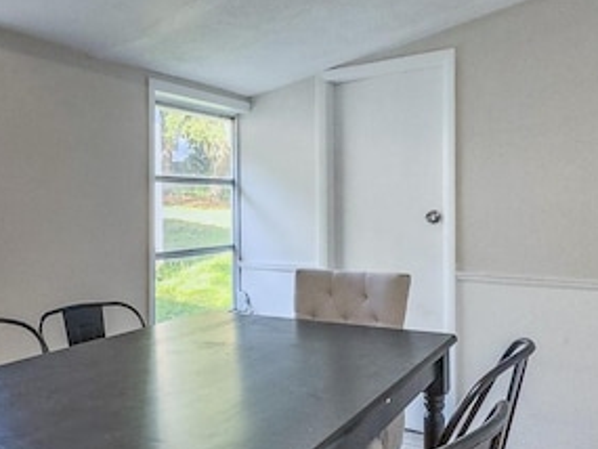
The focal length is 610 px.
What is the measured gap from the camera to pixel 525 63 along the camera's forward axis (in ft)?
10.8

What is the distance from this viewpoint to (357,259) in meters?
3.79

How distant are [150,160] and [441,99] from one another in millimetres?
1597

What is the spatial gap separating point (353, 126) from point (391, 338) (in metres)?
2.01

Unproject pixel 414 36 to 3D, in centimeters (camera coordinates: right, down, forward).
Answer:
(57, -99, 353)

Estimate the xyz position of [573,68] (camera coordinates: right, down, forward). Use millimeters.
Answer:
(1236, -709, 3207)

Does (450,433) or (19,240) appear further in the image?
(19,240)

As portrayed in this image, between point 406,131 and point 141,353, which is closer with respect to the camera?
point 141,353

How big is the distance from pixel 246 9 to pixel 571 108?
162cm

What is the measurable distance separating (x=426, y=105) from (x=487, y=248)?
848 mm

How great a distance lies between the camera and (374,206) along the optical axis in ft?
12.3

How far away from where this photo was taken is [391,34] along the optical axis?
11.2 feet

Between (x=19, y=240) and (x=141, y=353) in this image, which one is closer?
(x=141, y=353)

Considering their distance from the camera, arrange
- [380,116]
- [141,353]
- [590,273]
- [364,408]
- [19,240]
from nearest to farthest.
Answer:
1. [364,408]
2. [141,353]
3. [19,240]
4. [590,273]
5. [380,116]

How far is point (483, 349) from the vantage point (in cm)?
338

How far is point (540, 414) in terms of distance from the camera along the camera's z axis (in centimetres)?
318

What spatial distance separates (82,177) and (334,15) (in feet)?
4.50

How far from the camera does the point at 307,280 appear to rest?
2772mm

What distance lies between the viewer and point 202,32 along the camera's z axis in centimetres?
279

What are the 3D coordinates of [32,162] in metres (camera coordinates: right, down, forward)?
(-1.13, -0.26, 2.45)

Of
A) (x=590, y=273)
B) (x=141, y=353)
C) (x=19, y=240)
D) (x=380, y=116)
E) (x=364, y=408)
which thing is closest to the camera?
(x=364, y=408)

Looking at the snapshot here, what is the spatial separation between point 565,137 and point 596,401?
125cm

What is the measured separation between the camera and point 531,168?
3.27 m
